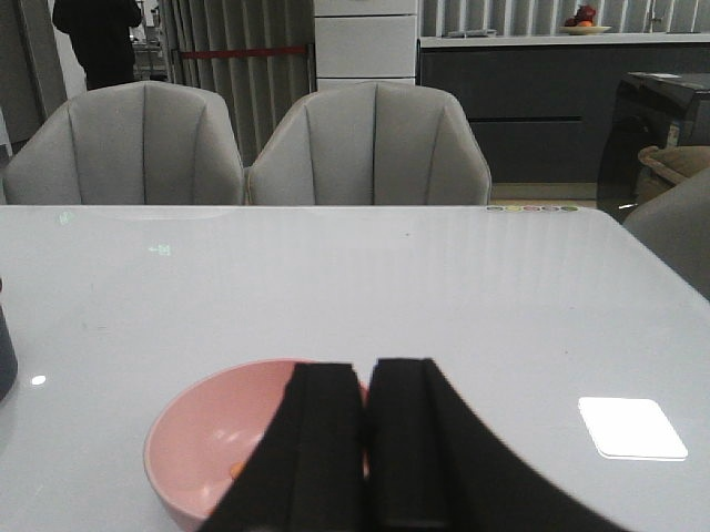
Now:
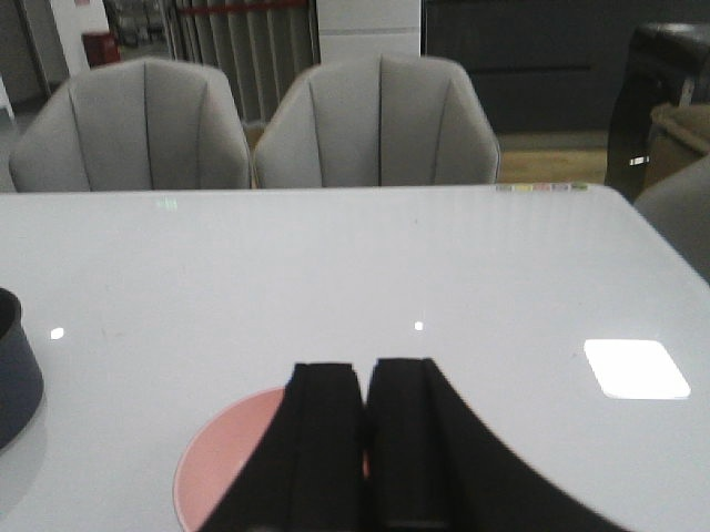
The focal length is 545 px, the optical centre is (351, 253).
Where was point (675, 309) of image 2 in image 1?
[667, 314]
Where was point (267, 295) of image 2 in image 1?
[256, 295]
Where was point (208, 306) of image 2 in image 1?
[194, 304]
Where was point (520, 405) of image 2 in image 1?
[512, 397]
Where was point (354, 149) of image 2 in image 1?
[348, 174]
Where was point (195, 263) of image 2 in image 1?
[184, 266]
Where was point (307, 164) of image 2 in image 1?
[301, 187]
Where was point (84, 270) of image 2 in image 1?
[70, 271]
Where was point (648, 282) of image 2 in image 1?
[640, 290]
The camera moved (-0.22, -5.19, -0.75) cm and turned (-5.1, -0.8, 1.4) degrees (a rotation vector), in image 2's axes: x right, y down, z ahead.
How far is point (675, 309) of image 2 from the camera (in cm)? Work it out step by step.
In image 1: (667, 314)
Lens distortion: small
Without the rotation = (667, 314) rotated by (5.1, 0.8, -1.4) degrees = (676, 258)
Shift in y = 258 − 309 = -51 px
Pixels from centre = 258 − 253 = 5 px
Depth = (focal length × move down − pixels from centre × move ahead) / shift = (545 × (-5.19) − 5 × (-0.75)) / (-51) = (-2828.55 − (-3.75)) / (-51) = -2824.8 / (-51) = 55.4 cm
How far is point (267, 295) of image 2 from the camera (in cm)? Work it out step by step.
In image 1: (256, 295)
Lens distortion: small
Without the rotation = (256, 295) rotated by (5.1, 0.8, -1.4) degrees = (265, 249)
Shift in y = 249 − 295 = -46 px
Pixels from centre = 249 − 253 = -4 px
Depth = (focal length × move down − pixels from centre × move ahead) / shift = (545 × (-5.19) − (-4) × (-0.75)) / (-46) = (-2828.55 − 3) / (-46) = -2831.55 / (-46) = 61.6 cm
